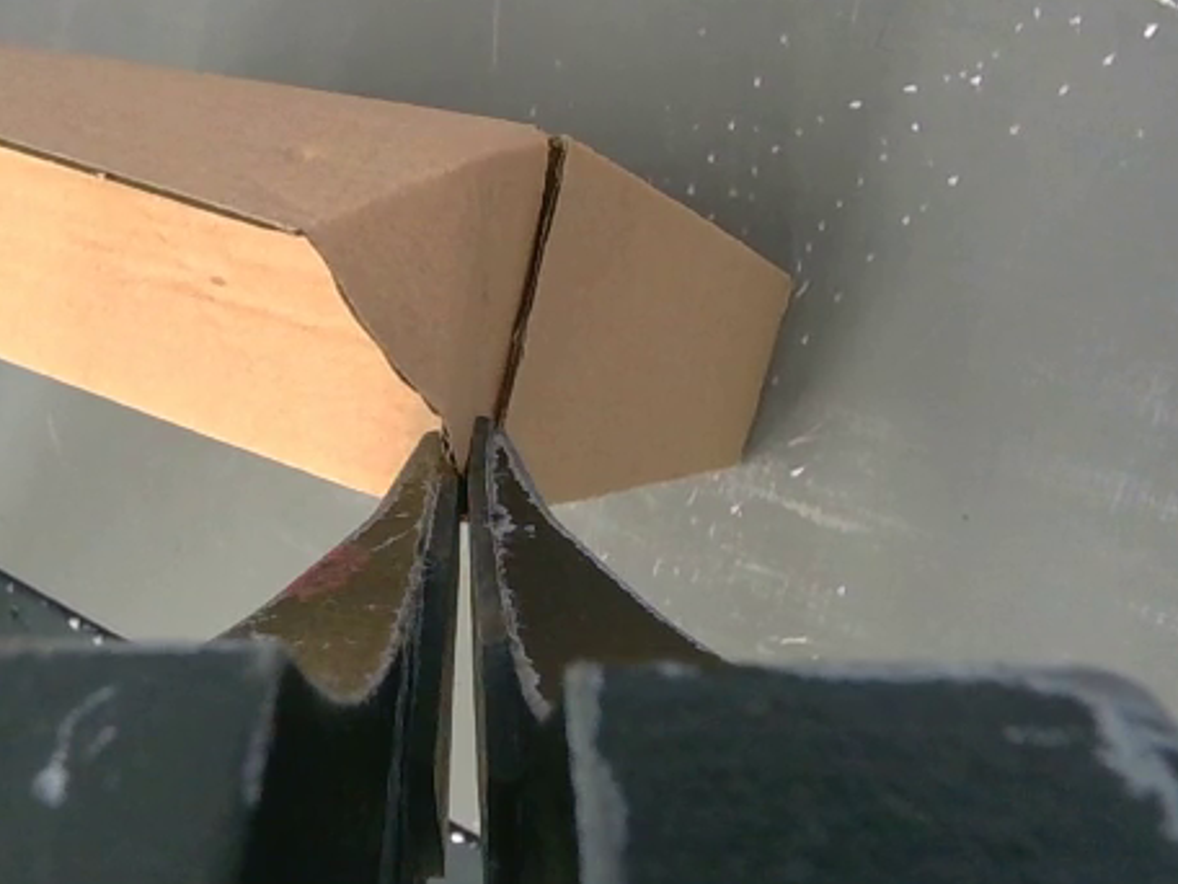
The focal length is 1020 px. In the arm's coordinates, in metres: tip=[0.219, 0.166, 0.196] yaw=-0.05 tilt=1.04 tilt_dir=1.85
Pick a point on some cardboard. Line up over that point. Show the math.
Cardboard: pixel (582, 303)
Spot straight below the gripper: (711, 426)
Gap right in the picture: about 0.000 m
Gap up in the picture: about 0.025 m
Picture right, in the arm's axes = (cos(yaw), sin(yaw)) = (cos(-0.05), sin(-0.05)) = (0.999, -0.050)
Picture up, in the arm's axes = (-sin(yaw), cos(yaw)) = (0.050, 0.999)
Move = gap right * picture right + gap up * picture up = 0.000 * (0.999, -0.050) + 0.025 * (0.050, 0.999) = (0.001, 0.025) m
Goal = tip + move = (0.219, 0.166) + (0.001, 0.025) = (0.220, 0.191) m
Distance to move = sqrt(0.001^2 + 0.025^2) = 0.025 m
Lined up before the move (within 0.02 m)? 0.025 >= 0.02, so no
